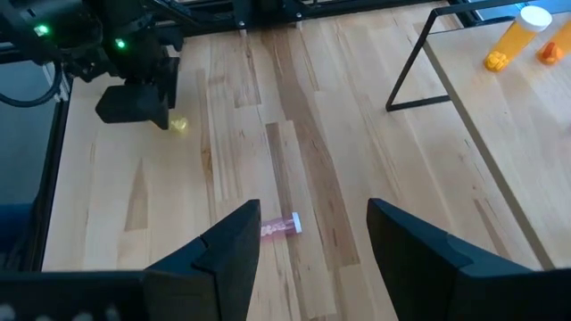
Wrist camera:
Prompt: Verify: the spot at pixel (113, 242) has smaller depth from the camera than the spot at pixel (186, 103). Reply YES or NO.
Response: YES

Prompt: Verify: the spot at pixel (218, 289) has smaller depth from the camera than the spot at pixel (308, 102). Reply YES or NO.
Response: YES

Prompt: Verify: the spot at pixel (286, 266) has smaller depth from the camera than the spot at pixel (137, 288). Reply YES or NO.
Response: NO

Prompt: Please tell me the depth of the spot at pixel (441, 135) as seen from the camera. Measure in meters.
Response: Approx. 0.447 m

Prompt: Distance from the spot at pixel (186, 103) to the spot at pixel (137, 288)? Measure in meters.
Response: Approx. 0.479 m

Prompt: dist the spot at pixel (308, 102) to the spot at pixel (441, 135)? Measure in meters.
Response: Approx. 0.215 m

